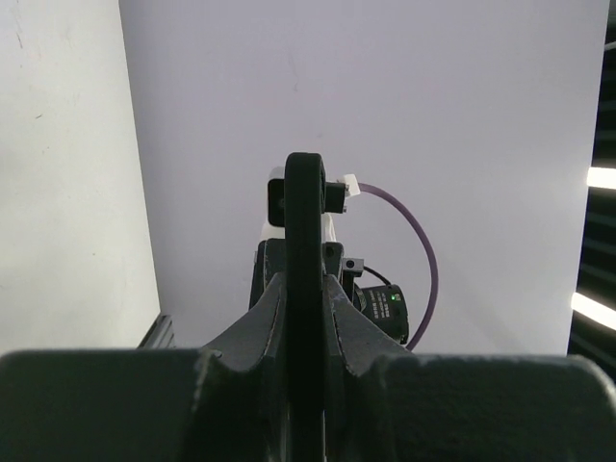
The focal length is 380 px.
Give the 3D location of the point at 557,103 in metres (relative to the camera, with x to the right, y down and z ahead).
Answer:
(0.497, -0.269, 0.752)

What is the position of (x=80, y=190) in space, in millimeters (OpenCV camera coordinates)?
(-275, -56, 447)

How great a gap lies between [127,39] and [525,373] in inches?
31.12

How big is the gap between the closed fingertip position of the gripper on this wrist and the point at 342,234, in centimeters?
63.3

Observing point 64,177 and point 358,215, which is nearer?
point 64,177

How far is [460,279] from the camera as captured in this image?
0.83 meters

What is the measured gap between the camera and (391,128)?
0.74 meters

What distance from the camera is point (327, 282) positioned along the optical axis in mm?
129

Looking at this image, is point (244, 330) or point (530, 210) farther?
point (530, 210)

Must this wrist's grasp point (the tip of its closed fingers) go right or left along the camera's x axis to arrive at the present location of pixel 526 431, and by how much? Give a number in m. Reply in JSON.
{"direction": "right", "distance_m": 0.019}

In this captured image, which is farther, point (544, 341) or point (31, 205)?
point (544, 341)

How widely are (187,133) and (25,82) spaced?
1.167ft

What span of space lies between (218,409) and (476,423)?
0.03m

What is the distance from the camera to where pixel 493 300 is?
850 millimetres

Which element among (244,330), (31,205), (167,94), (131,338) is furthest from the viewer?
(167,94)

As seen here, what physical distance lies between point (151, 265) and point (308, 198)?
2.165ft

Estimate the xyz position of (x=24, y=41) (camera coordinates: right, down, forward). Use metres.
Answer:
(-0.275, -0.187, 0.359)

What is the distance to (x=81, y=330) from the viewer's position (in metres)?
0.43

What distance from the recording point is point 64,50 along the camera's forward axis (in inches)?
16.95

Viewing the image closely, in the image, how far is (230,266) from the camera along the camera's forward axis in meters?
0.78

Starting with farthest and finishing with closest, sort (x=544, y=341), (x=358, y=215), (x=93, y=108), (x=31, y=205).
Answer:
(x=544, y=341)
(x=358, y=215)
(x=93, y=108)
(x=31, y=205)

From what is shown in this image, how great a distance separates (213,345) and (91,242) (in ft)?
1.53

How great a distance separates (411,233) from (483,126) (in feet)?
0.84

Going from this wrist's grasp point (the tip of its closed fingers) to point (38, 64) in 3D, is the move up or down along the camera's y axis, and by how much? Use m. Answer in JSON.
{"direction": "up", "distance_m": 0.192}

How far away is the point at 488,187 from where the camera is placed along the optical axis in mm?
781

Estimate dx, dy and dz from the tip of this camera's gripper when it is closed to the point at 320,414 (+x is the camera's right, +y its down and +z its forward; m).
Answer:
(0.004, 0.033, -0.043)

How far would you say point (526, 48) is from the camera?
2.362 feet
